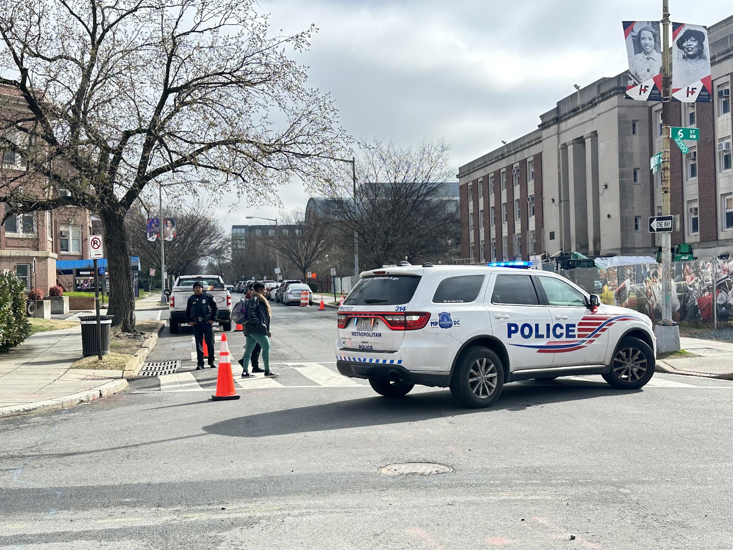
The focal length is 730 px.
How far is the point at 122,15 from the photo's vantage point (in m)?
20.0

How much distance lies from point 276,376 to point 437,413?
521cm

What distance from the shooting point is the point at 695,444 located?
23.7 feet

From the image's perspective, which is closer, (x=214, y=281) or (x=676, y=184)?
(x=214, y=281)

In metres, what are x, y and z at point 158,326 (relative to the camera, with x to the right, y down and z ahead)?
(-7.74, 1.91, 27.33)

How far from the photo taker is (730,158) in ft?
122

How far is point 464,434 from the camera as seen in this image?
25.6ft

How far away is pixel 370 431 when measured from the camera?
26.5ft

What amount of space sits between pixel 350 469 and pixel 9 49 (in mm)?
16574

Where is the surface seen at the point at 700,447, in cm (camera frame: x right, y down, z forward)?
(323, 166, 709)

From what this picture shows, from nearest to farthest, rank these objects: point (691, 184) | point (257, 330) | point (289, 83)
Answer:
point (257, 330) → point (289, 83) → point (691, 184)

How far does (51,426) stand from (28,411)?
55.3 inches

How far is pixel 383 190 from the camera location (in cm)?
4303

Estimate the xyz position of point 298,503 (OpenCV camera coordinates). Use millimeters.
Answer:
(-499, 1682, 5410)

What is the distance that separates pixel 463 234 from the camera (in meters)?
69.6

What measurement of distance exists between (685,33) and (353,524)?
1541cm

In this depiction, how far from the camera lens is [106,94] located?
1911 centimetres

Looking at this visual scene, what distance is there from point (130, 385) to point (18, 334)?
6.61 m

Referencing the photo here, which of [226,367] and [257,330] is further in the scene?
[257,330]

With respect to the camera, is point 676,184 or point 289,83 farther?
point 676,184

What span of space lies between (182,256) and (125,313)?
46.6 m

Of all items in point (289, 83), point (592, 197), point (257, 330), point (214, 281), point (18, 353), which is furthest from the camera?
point (592, 197)

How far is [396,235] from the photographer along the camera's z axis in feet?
138
